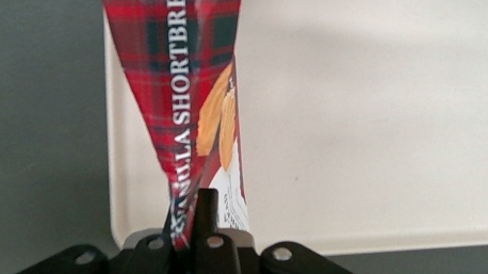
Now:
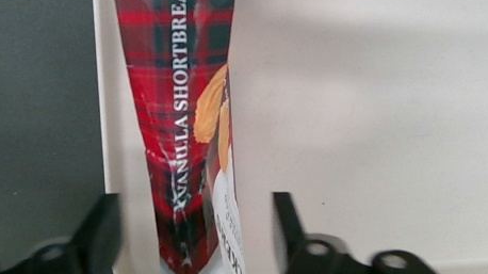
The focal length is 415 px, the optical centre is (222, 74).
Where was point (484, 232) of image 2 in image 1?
[432, 206]
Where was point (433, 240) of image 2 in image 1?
[389, 212]
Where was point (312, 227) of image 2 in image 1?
[286, 199]
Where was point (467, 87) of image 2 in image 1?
[417, 81]
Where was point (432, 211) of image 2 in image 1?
[388, 187]
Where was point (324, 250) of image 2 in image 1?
on the gripper
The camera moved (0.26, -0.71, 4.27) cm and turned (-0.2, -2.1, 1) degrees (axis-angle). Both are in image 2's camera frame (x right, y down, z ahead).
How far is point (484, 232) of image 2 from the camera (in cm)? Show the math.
Same point in image 1: (432, 206)
Lens distortion: small
Without the rotation = (432, 206) rotated by (0.2, 2.1, -1) degrees = (454, 203)
Disparity in x = 454 - 484 = -30 px
Pixels from centre = 454 - 222 = 232 px
Depth = (focal length × move right - pixels from centre × move ahead) / disparity = (415 × 0.26 - 232 × 4.27) / (-30) = (107.9 - 990.64) / (-30) = -882.74 / (-30) = 29.4 cm
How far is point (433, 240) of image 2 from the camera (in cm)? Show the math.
Same point in image 1: (389, 212)
Lens distortion: small
Without the rotation = (389, 212) rotated by (0.2, 2.1, -1) degrees = (409, 209)
Disparity in y = 209 - 240 = -31 px
Pixels from centre = 209 - 74 = 135 px
Depth = (focal length × move down - pixels from centre × move ahead) / disparity = (415 × (-0.71) - 135 × 4.27) / (-31) = (-294.65 - 576.45) / (-31) = -871.1 / (-31) = 28.1 cm
